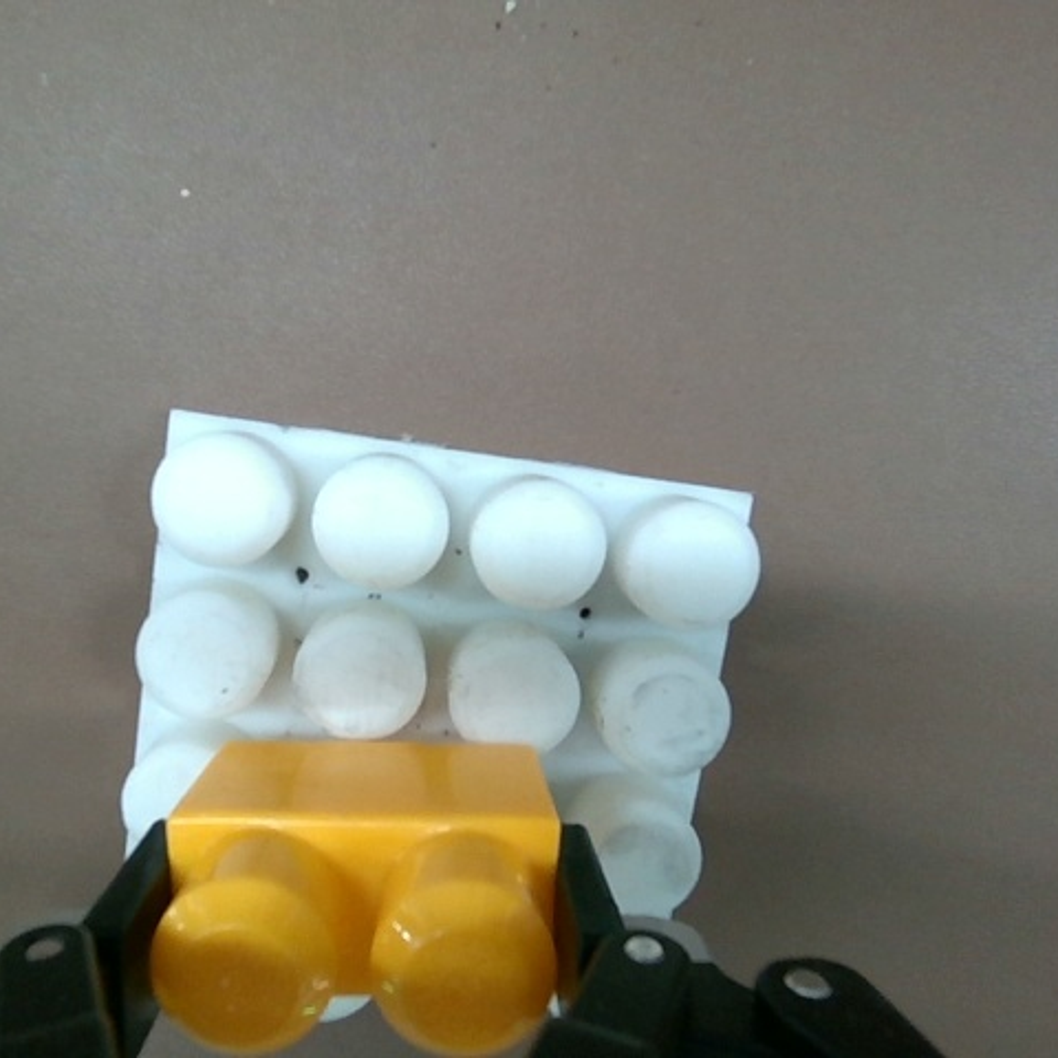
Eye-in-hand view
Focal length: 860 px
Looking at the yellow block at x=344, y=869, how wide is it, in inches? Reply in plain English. The breadth of the yellow block at x=344, y=869 is about 2.3 in.
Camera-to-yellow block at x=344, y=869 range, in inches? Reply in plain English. In camera coordinates, the yellow block at x=344, y=869 has a depth of 5.3 in.
